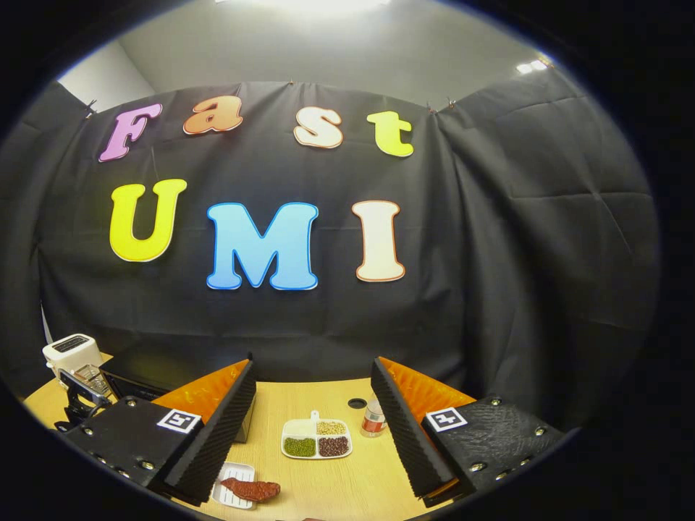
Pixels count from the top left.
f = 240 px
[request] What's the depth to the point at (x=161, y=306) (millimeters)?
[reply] 557 millimeters
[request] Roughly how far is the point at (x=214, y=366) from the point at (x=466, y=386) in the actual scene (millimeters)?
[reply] 883 millimeters
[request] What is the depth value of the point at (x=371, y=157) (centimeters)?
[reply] 80.4 centimeters
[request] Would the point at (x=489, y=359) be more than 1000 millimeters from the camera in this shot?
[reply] no
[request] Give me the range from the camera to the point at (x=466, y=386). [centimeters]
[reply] 65.9 centimeters
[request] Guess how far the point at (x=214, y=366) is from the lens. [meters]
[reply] 0.586 meters
